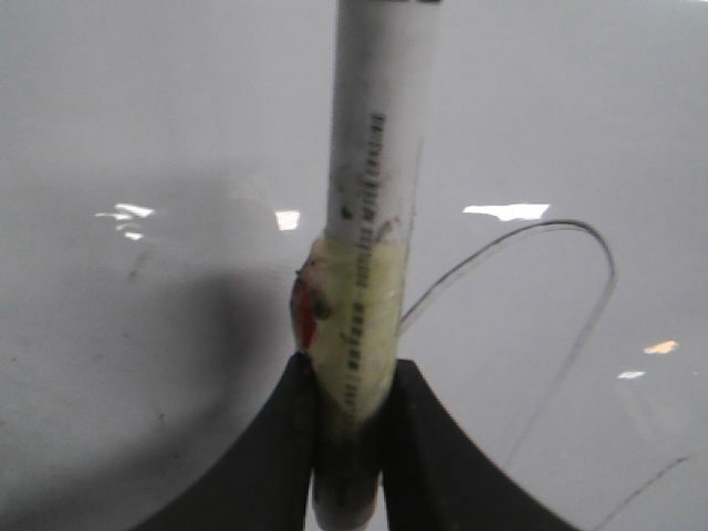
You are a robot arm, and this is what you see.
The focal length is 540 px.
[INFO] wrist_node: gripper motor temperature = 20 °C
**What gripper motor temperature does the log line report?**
The log line reports a gripper motor temperature of 20 °C.

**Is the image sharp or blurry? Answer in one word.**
Blurry

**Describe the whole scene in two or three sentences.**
A long white object that looks like a marker stands upright in the view, with dark lettering along it and a yellowish area with a bit of red lower down. Dark gripper fingers meet around its lower part. Behind it is a plain grey surface with bright glints, a soft shadow and a thin curved line on the right.

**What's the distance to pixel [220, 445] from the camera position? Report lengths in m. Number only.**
0.146

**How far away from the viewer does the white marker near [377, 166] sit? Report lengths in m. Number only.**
0.080

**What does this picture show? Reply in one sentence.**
It shows a close-up of a white, marker-like object with dark printing and a pale yellow section, with dark gripper fingers at the bottom and a grey surface behind it.

